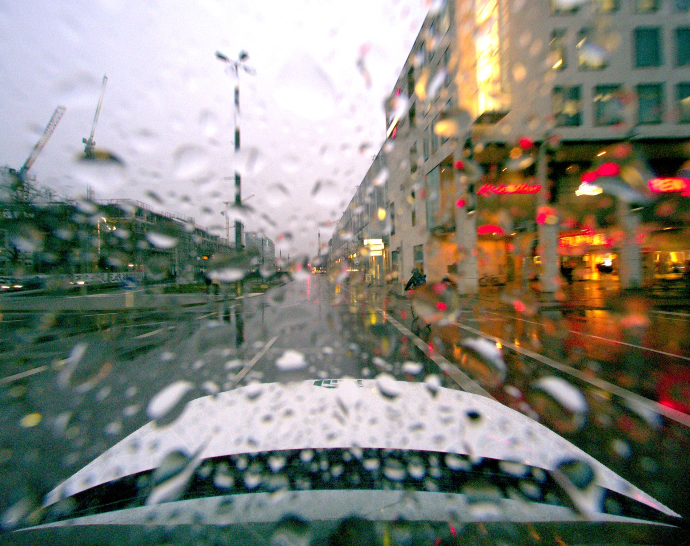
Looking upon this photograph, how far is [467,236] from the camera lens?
738 inches

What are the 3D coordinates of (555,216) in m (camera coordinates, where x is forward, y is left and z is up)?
(18.91, -12.99, 3.47)

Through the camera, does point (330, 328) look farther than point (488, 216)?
No

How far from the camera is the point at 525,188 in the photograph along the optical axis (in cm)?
1892

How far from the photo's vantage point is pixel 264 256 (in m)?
63.8

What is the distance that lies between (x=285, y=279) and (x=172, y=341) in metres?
27.6

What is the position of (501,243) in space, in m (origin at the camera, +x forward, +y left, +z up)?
(25.57, -13.07, 2.45)

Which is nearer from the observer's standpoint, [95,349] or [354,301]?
[95,349]

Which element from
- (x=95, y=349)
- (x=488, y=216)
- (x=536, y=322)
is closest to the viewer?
(x=536, y=322)

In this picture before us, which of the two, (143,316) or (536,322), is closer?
(536,322)

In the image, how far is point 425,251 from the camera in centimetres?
2493

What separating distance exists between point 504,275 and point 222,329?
22.5m

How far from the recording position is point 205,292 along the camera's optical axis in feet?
72.0

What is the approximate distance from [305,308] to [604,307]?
11828mm

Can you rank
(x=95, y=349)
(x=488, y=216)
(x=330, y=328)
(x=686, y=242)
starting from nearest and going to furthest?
(x=330, y=328) → (x=95, y=349) → (x=488, y=216) → (x=686, y=242)

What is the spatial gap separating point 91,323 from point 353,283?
21884mm

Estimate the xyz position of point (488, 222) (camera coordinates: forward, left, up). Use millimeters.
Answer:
(22129, -10377, 3605)

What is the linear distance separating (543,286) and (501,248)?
6879mm

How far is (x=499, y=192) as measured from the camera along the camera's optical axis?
62.0 feet

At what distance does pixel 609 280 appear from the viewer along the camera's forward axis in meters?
26.2

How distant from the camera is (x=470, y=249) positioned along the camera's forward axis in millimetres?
18726

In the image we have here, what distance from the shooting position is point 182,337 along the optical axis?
12.8 m

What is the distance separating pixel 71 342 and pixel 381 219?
24.8m
